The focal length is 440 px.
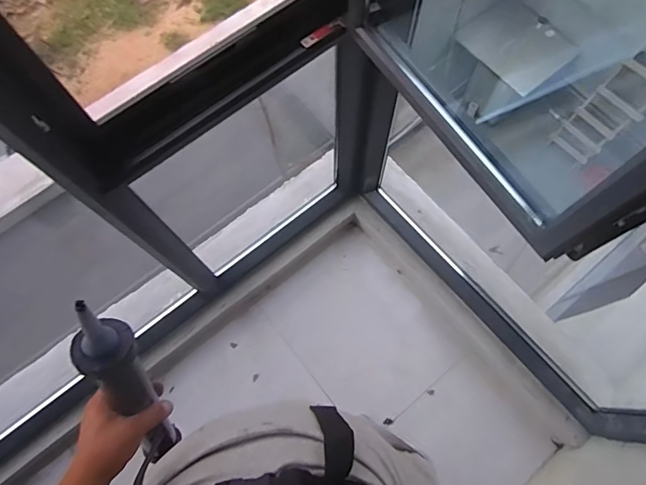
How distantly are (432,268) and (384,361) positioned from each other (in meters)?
0.381

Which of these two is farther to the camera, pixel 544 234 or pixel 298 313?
pixel 298 313

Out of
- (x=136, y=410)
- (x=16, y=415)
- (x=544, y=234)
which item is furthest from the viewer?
(x=16, y=415)

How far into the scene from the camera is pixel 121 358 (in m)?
0.485

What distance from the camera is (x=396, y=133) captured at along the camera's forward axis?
1601mm

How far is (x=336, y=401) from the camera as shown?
159.7 cm

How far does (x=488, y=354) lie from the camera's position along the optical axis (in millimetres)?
1568

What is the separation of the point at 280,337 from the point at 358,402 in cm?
36.4

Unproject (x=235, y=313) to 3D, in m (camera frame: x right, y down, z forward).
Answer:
(-0.325, 0.264, 1.641)

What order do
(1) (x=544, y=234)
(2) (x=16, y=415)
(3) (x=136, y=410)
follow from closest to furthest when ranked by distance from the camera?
(3) (x=136, y=410)
(1) (x=544, y=234)
(2) (x=16, y=415)

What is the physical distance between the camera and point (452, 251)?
5.366 ft

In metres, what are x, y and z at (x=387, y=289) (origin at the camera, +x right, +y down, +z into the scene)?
(0.243, 0.177, 1.662)

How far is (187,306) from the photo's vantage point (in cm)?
156.0

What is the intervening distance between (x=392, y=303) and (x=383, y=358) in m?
0.200

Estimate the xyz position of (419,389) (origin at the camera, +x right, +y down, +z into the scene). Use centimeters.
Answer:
(34.3, 52.3, 157.3)

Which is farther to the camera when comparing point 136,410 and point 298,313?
point 298,313

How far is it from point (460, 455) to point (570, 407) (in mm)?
400

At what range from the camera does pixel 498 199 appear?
28.17 inches

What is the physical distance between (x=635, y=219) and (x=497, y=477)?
4.166 ft

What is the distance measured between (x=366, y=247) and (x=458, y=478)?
2.820 ft

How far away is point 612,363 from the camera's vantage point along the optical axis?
67.37 inches

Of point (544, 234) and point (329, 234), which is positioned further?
point (329, 234)

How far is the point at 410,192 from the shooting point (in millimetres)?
1680
